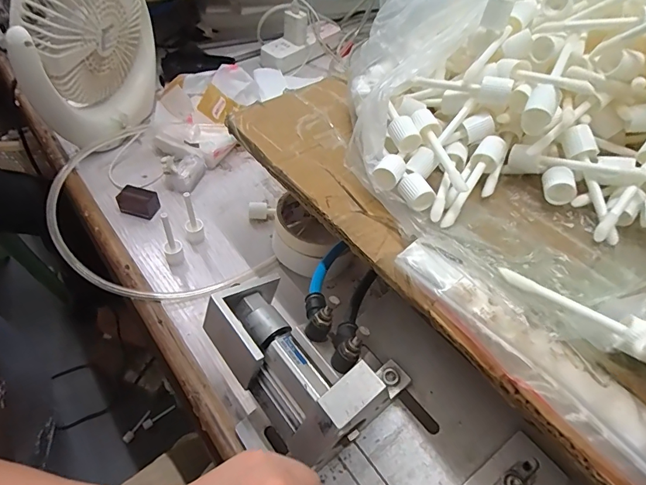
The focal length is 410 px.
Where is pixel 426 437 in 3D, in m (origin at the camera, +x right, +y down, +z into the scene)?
(0.068, 0.130, 0.281)

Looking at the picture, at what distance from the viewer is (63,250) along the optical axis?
1.256ft

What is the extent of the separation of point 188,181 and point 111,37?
0.631ft

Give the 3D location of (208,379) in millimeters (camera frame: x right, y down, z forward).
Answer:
(-96, 114, 338)

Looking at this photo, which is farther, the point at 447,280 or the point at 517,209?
the point at 517,209

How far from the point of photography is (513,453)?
26.3 centimetres

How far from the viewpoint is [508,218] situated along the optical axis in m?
0.287

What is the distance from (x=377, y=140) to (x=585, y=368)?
0.180 metres

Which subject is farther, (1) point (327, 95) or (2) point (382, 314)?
(1) point (327, 95)

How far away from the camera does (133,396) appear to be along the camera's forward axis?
0.992 m

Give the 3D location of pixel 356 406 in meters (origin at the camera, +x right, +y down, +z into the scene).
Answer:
(0.018, 0.092, 0.233)

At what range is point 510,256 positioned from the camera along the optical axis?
0.854 ft

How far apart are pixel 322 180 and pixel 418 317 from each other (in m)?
0.127

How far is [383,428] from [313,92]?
0.972 feet

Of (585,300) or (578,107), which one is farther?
(578,107)

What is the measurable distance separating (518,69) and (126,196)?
39.1 cm

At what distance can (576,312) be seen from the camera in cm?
22.4

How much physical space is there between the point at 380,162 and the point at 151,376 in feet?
3.063

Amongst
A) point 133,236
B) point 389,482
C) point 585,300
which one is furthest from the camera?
point 133,236

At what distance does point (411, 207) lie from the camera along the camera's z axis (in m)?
0.283

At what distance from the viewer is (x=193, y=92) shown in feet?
1.834

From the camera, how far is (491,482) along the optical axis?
25.8 centimetres

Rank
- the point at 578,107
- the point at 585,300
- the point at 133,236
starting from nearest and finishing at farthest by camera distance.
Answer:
the point at 585,300, the point at 578,107, the point at 133,236
